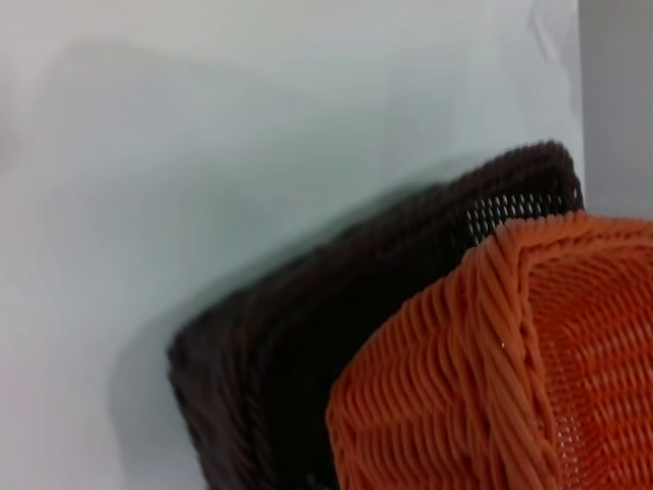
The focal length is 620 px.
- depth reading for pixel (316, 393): 37 cm.
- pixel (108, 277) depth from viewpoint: 29 cm.
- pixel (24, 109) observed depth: 25 cm.
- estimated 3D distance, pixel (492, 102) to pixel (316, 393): 27 cm.
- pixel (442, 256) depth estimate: 43 cm.
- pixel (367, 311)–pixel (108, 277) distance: 17 cm.
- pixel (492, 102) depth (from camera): 49 cm.
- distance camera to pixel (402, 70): 41 cm.
